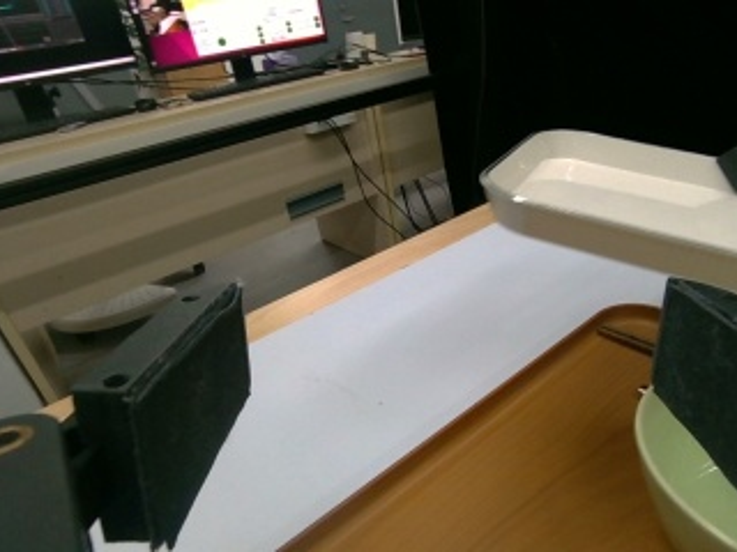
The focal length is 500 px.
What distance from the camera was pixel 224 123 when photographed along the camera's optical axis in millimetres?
1141

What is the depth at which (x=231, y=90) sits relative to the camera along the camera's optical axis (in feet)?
4.813

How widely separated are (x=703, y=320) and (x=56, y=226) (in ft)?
4.550

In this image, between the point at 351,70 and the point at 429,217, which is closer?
the point at 351,70

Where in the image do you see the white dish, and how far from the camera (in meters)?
(671, 212), 0.263 meters

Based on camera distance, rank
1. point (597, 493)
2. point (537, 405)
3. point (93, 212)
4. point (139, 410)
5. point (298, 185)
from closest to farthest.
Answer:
point (139, 410) → point (597, 493) → point (537, 405) → point (93, 212) → point (298, 185)

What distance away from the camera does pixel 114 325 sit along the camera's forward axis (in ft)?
5.716

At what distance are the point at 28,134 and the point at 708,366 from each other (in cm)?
154.5

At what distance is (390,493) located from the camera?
0.282m

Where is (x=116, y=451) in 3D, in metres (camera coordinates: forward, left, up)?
(0.063, 0.031, -0.022)

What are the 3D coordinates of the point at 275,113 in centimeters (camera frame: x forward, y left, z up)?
(111.2, 20.3, 35.8)

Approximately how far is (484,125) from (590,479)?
1287 millimetres

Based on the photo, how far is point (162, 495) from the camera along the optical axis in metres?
0.068

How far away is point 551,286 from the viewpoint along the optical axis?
0.454 meters

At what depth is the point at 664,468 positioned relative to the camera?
0.222m

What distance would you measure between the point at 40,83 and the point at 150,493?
5.541ft

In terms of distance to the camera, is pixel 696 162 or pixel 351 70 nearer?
pixel 696 162

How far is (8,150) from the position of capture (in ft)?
3.704
